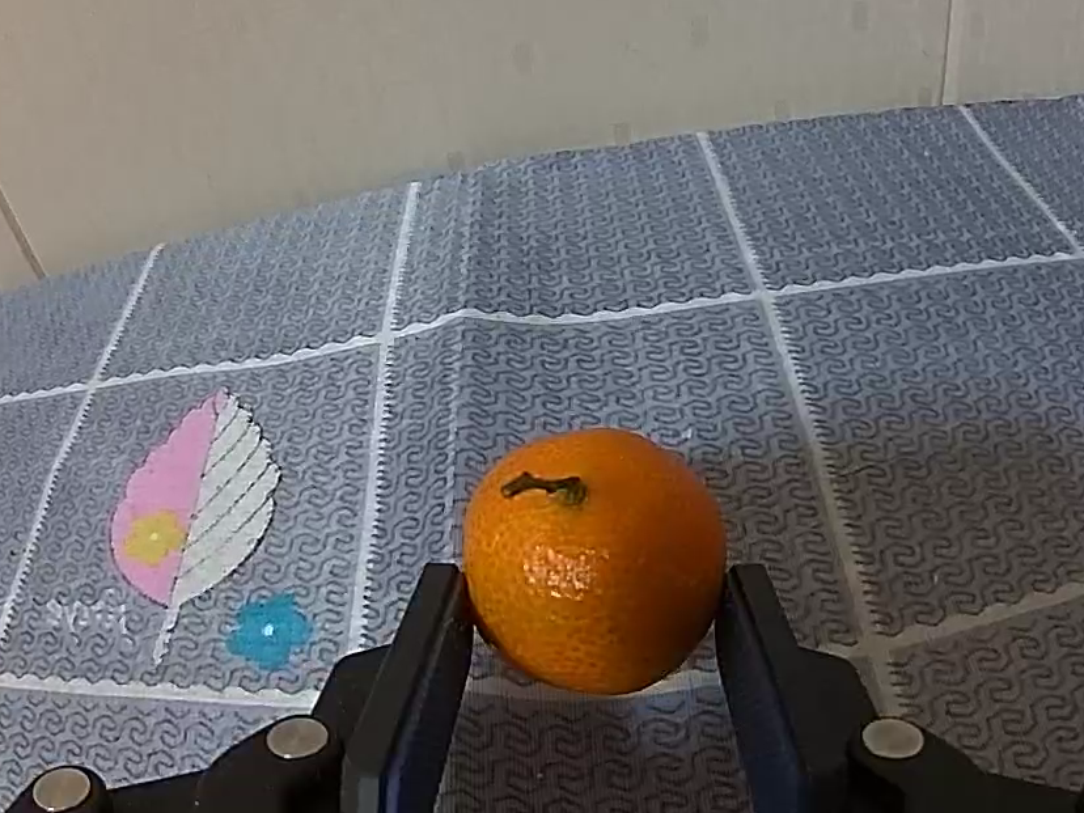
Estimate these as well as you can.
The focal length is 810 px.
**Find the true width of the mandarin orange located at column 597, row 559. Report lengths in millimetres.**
around 37 millimetres

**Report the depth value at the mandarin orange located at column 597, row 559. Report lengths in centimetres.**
around 10.4 centimetres

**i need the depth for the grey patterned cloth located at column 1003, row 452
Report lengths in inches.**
around 6.5 inches

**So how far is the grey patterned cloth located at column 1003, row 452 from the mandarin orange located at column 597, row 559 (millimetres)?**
around 110 millimetres

